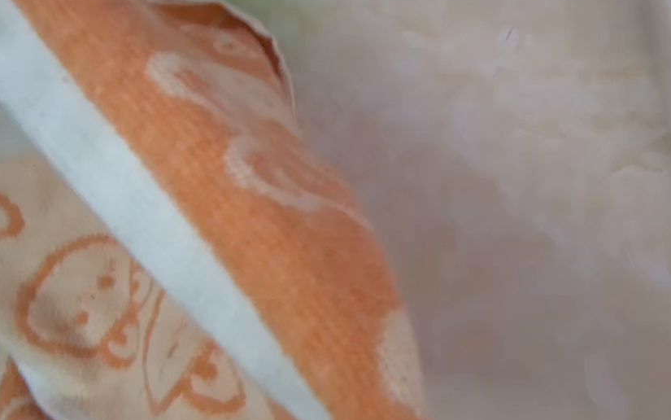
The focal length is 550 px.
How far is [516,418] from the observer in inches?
8.63

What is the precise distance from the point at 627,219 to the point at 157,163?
231 mm

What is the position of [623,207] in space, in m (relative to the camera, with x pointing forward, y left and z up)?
(0.253, -0.142, 0.001)

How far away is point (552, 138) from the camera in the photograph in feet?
0.905

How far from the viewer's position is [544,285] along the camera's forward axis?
24.2 centimetres

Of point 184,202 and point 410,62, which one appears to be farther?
point 410,62

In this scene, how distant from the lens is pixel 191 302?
0.305 feet

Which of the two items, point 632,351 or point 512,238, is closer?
point 632,351

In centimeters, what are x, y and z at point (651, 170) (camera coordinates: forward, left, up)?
(25.9, -16.2, 1.9)

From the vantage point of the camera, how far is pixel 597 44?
300 millimetres

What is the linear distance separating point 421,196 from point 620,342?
11.0cm

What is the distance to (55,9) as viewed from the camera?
10.3 centimetres

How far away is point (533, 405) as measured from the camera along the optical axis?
0.724 feet

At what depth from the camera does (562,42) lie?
0.304 metres

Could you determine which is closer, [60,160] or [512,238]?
[60,160]

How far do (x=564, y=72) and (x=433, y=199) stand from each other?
0.109 metres

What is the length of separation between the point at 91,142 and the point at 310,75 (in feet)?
0.751
